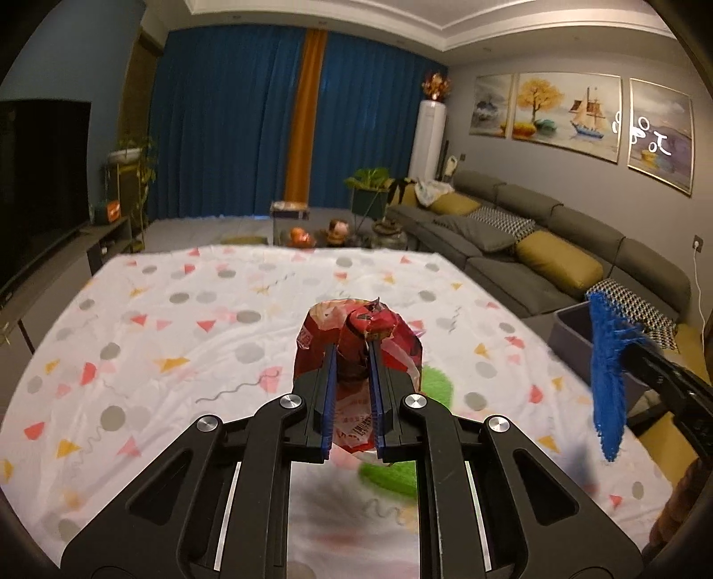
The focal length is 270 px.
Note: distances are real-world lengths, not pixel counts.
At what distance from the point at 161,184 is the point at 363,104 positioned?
2.52 meters

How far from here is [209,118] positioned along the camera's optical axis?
7.363ft

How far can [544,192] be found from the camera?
1.83 metres

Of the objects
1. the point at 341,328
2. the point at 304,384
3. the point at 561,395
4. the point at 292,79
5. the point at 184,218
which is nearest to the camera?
the point at 304,384

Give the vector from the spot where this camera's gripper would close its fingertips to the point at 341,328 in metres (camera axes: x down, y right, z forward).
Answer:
(-0.016, -0.005, -0.019)

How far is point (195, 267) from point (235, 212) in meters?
2.75

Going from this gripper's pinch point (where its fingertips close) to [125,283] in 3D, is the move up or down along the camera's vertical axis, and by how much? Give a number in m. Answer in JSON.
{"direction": "up", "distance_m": 0.035}

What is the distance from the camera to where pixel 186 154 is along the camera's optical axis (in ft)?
7.66

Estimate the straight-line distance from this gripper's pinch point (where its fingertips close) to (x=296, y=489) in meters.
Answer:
0.12

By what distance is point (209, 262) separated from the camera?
1.472 ft

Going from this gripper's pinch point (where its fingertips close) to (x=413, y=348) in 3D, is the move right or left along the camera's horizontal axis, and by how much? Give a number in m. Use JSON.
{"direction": "right", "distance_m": 0.030}

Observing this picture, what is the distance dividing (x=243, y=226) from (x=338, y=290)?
8.214 ft

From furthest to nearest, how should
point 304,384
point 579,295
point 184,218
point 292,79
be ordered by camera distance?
point 184,218 > point 292,79 > point 579,295 > point 304,384

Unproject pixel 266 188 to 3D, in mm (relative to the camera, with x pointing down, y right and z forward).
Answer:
(-1075, -982, 2833)

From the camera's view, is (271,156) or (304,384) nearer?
(304,384)

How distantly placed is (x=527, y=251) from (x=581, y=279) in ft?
1.54

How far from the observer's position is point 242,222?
271.2 centimetres

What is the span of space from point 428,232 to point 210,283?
5.942ft

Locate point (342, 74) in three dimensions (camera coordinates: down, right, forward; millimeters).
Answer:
(-2412, -119, 2451)

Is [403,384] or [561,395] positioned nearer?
[403,384]

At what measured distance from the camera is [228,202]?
2.76m

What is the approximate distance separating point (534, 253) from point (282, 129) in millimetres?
2715

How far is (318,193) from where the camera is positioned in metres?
3.06

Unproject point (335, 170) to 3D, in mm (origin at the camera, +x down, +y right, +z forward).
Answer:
(-1323, -210, 2993)

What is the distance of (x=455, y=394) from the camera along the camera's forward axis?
0.26 m

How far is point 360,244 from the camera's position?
3.708 ft

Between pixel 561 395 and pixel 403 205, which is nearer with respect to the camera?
pixel 561 395
